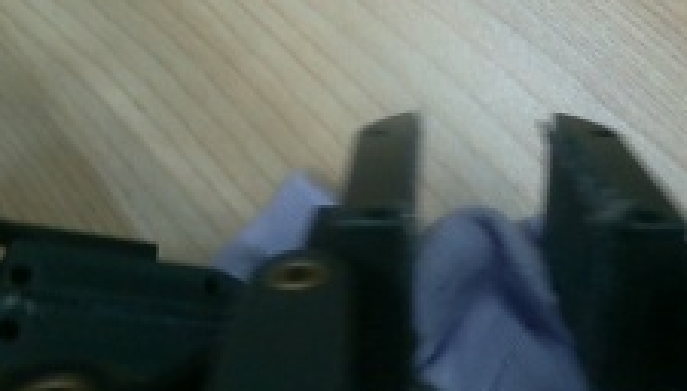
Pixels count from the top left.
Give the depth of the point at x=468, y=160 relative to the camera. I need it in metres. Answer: 0.130
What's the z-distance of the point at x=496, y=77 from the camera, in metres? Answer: 0.135
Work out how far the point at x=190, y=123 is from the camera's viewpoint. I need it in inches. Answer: 5.8
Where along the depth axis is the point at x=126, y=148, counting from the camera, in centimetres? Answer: 14.7
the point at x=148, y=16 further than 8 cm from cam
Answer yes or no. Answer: yes
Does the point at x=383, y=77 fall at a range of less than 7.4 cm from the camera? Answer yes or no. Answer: no
